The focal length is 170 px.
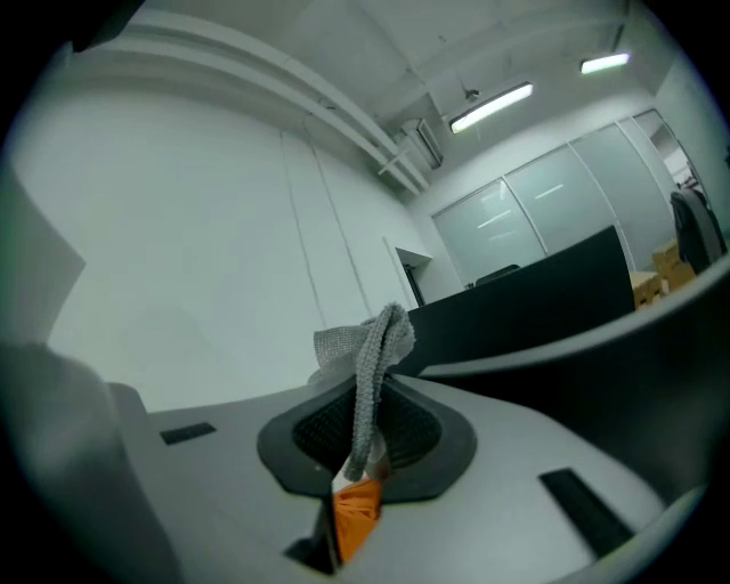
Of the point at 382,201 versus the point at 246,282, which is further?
the point at 382,201

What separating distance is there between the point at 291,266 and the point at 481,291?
2.281 feet

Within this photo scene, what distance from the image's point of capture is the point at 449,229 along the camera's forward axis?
2.262 metres

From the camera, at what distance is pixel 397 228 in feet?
6.016

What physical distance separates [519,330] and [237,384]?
702mm

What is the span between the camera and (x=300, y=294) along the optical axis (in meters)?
0.687

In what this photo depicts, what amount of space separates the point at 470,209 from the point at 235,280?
265.2cm

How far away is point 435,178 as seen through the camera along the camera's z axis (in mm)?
2279

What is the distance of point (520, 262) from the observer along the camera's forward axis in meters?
1.751

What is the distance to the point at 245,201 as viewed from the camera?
626 millimetres

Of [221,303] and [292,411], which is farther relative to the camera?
[221,303]

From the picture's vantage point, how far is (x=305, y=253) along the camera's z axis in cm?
78.0

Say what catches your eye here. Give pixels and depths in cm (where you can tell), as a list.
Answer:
- cloth (371, 354): 9.5 cm
- dark monitor (536, 298)

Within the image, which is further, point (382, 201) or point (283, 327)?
point (382, 201)

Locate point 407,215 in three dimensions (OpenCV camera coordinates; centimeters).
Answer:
(58.3, -115.0, 247.4)

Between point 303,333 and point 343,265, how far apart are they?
458 mm

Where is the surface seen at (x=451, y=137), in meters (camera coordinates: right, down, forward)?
(1.272, -2.389, 2.013)

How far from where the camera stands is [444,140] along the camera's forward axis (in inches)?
82.18
